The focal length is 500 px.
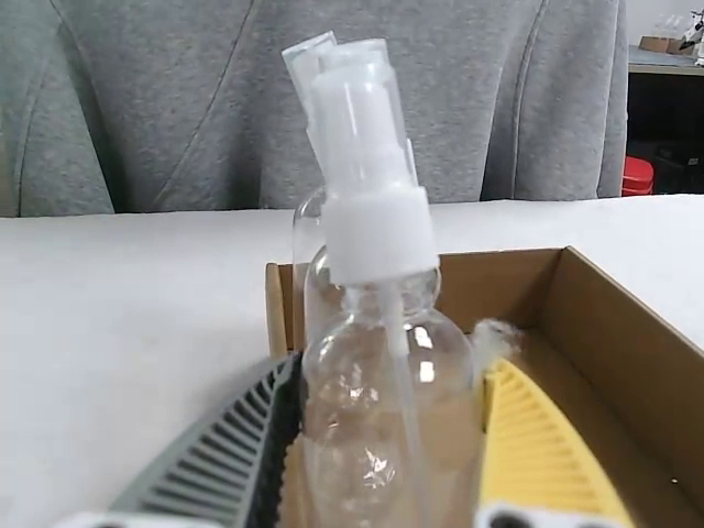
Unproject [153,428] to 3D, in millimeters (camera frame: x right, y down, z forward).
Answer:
(-87, 71, 217)

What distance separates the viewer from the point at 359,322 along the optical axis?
0.333 feet

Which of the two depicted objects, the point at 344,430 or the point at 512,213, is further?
the point at 512,213

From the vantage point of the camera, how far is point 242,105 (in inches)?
15.79

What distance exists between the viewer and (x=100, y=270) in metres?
0.33

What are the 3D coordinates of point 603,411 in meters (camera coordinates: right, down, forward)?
(0.117, 0.068, 0.233)

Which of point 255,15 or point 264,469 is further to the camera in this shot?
point 255,15

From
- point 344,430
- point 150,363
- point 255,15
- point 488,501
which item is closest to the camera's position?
point 488,501

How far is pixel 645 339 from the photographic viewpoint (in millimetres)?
212

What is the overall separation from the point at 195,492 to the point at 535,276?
0.751 feet

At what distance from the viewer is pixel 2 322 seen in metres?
0.28

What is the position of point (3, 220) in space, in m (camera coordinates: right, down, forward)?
(-0.265, -0.034, 0.377)

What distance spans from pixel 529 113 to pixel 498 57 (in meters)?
0.08

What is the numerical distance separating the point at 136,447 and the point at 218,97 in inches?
11.11

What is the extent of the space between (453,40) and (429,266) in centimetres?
34.1

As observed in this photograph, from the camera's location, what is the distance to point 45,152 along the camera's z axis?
1.322 ft

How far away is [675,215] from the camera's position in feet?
1.42

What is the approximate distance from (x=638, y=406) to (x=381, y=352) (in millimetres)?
174

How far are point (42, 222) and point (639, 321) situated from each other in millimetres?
399

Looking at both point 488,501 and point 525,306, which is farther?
point 525,306

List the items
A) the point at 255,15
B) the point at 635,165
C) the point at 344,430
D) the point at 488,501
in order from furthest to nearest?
the point at 635,165
the point at 255,15
the point at 344,430
the point at 488,501

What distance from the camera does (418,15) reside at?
36.9 cm

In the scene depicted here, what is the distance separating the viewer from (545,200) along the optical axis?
48.3 cm
